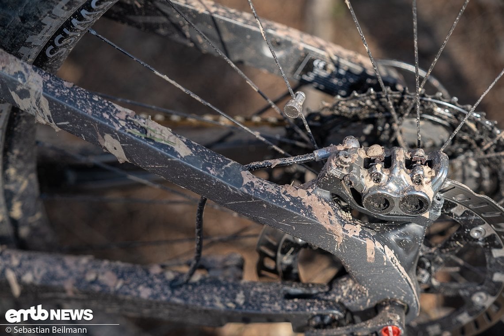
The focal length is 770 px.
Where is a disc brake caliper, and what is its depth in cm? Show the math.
Pixel: (387, 181)
Endpoints: (322, 169), (438, 190)
Size in pixels = sqrt((438 - 322)^2 + (190 - 169)^2) = 118 px
True size: about 7.7 cm
Distance from the camera = focal length * true size / size in pixels = 770 * 7.7 / 118 = 50.2 cm
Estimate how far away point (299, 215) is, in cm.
51.9
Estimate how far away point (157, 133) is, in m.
0.510
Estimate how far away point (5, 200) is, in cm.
64.6
